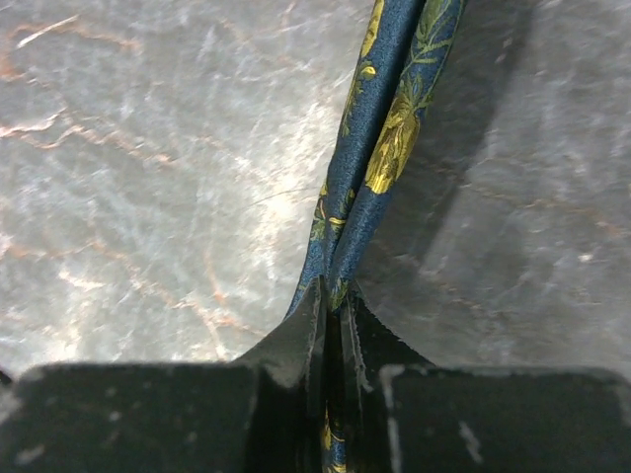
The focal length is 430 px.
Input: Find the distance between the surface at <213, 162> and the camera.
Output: 16.3 centimetres
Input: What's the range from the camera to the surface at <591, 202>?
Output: 12.4 centimetres
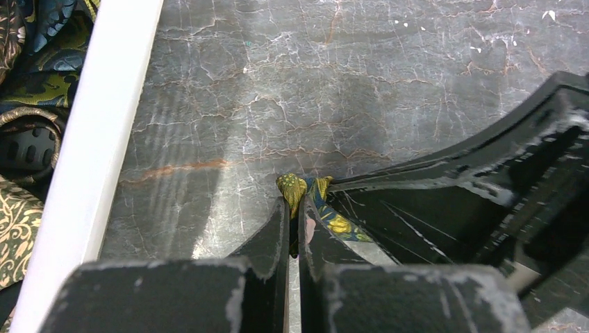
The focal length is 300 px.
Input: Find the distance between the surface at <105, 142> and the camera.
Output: 8.8 centimetres
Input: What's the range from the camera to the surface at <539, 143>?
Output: 9.3 centimetres
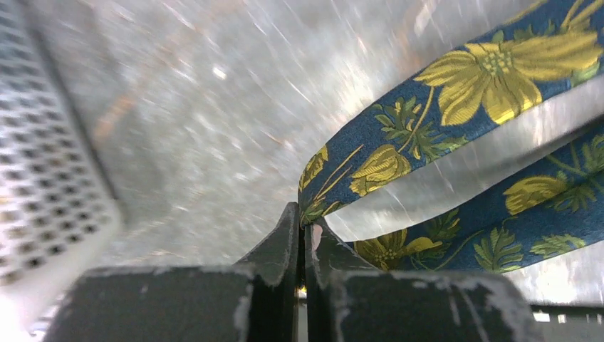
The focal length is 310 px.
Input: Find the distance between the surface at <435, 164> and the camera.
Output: 15.5 centimetres
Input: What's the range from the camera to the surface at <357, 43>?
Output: 14.8 centimetres
